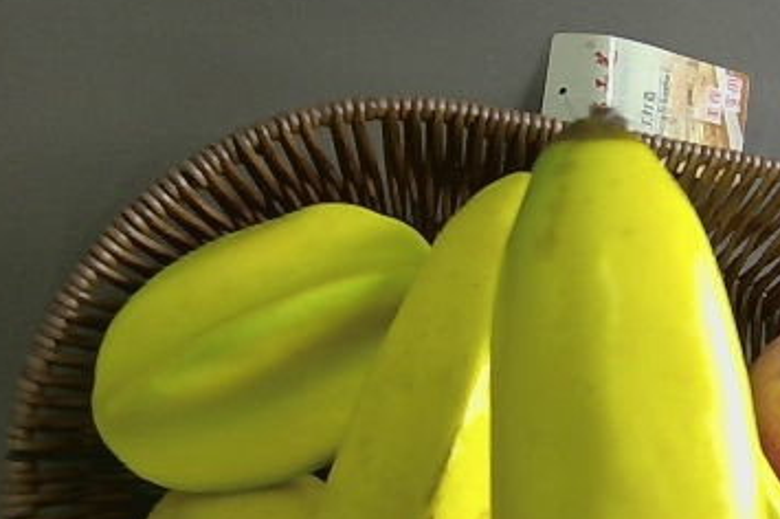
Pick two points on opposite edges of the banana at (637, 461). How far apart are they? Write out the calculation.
True size ≈ 3.3 cm
Edge pixels: (493, 461), (761, 461)
Apparent size = 761 - 493 = 268 px
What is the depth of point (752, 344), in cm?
35.5
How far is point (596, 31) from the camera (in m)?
0.35
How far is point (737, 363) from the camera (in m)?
0.13
